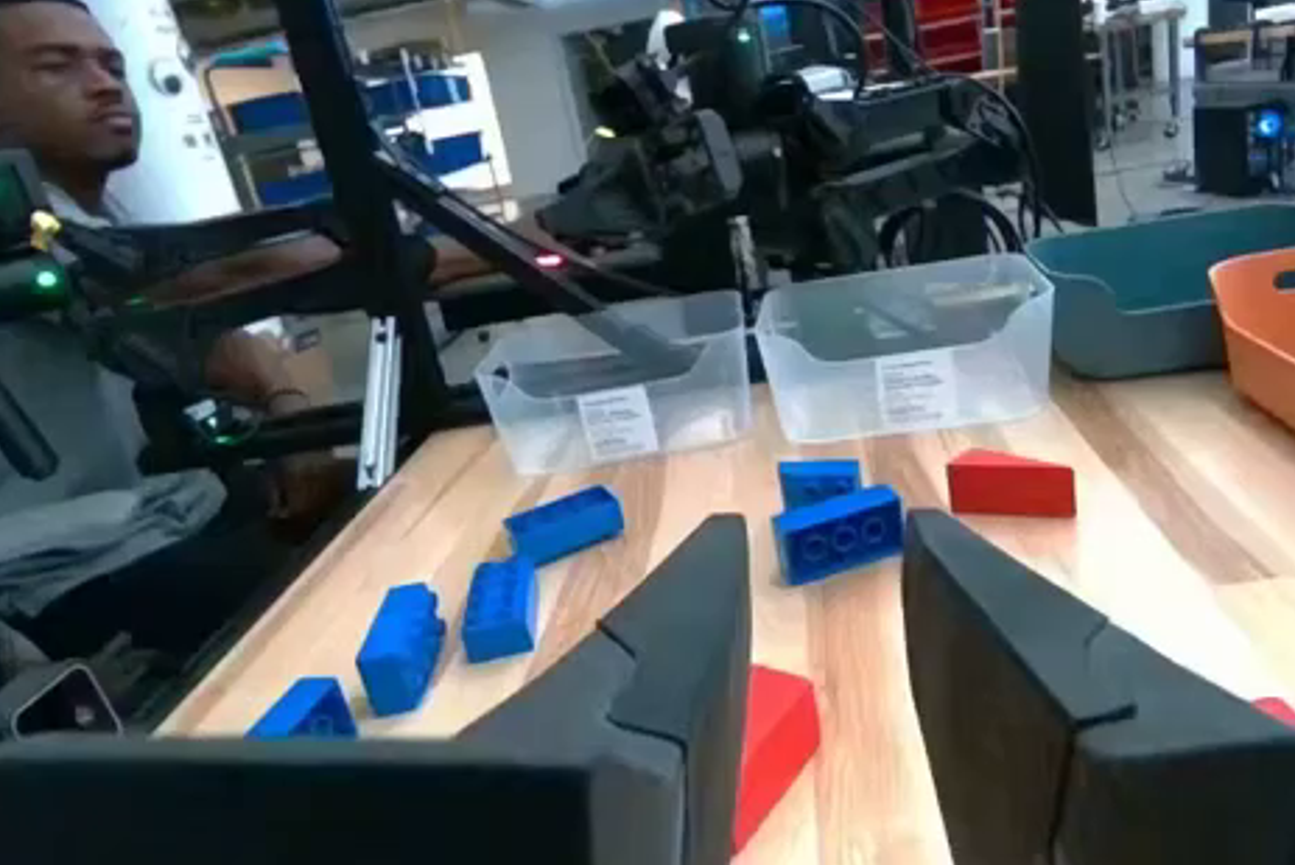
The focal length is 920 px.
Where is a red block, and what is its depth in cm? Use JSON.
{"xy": [1002, 482], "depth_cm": 47.9}
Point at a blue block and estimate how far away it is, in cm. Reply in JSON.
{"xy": [406, 636], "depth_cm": 41.8}
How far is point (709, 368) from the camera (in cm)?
63.2
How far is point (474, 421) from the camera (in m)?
0.793
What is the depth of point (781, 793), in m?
0.324
